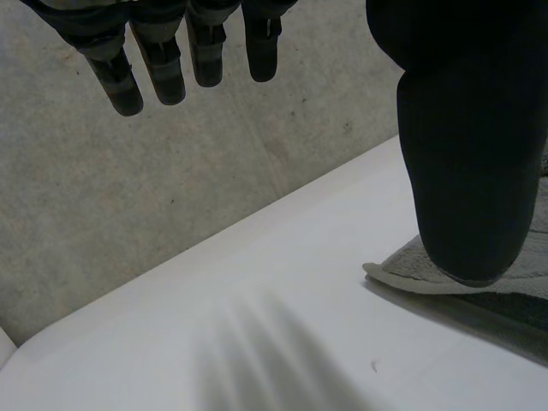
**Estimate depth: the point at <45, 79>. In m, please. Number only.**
0.565

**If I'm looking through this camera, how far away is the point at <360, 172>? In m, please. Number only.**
0.642

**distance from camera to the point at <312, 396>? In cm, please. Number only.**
21.0

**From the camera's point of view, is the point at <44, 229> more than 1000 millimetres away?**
Nope

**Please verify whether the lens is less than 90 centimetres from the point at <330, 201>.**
Yep

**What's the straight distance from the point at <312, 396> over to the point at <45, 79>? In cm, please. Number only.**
64.1

